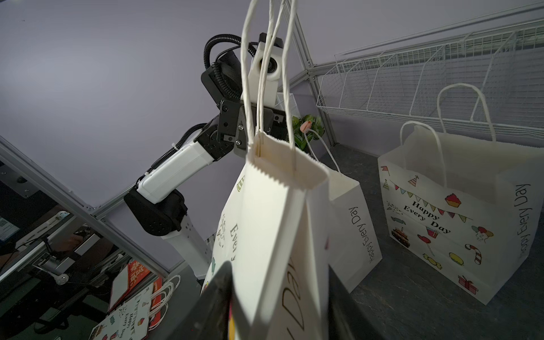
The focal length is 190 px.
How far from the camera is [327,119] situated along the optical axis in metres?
0.98

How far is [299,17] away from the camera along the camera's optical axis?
76.3 cm

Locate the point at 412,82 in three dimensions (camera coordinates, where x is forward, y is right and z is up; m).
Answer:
(0.532, 0.388, 0.216)

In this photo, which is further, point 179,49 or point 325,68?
point 325,68

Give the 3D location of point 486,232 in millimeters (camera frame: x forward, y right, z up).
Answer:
(281, 314, -93)

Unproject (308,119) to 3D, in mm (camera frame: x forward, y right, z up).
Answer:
(739, 136, 164)

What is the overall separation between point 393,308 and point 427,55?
0.57 metres

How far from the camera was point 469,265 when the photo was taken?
0.35 metres

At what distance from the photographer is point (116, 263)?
108.3cm

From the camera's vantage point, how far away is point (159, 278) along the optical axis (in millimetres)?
847

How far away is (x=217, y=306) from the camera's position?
0.07 m

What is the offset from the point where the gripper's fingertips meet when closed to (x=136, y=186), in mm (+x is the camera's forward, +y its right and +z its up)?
(288, -276, 12)

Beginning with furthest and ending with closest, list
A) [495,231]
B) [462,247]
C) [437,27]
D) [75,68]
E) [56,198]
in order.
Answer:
[56,198]
[75,68]
[437,27]
[462,247]
[495,231]

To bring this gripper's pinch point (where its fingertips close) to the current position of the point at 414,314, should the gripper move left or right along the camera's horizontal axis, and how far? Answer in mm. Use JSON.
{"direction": "right", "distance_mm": 305}

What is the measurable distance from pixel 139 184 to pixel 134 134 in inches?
15.66

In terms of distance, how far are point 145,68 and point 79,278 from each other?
3.878 feet

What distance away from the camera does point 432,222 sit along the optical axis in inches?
14.57

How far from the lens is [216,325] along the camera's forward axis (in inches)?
2.67

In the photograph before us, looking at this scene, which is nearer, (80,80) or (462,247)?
(462,247)

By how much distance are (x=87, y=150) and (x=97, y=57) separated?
10.95 inches

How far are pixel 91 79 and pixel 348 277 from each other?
90.7cm

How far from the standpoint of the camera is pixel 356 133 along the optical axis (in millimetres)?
863

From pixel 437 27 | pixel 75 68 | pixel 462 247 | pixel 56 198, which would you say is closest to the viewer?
pixel 462 247

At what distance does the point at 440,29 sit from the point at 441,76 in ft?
0.33

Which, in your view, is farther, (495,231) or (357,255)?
(357,255)

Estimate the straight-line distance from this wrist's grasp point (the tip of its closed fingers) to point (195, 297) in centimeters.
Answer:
77.7

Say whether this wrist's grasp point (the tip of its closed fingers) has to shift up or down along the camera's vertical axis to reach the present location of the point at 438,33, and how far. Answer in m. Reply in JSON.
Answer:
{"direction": "up", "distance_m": 0.329}
